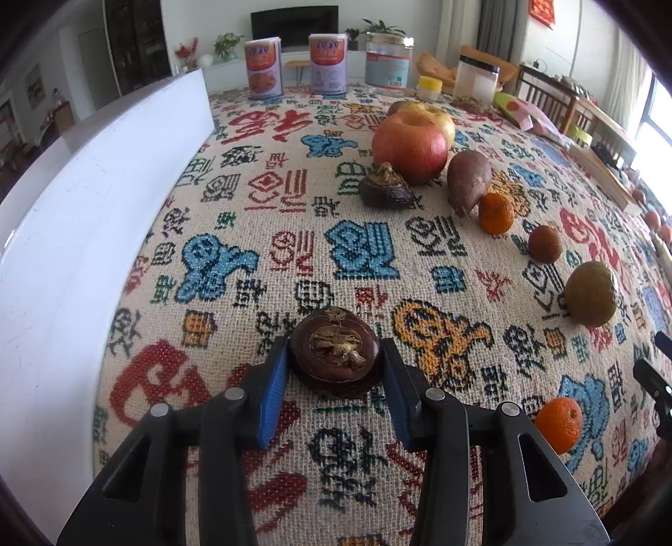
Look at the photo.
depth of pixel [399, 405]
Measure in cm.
8.0
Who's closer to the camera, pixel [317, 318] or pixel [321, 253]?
pixel [317, 318]
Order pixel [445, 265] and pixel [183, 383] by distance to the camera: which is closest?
pixel [183, 383]
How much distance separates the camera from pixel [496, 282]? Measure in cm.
15.2
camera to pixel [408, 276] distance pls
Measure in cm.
15.5
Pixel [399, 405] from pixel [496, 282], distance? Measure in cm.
12.2
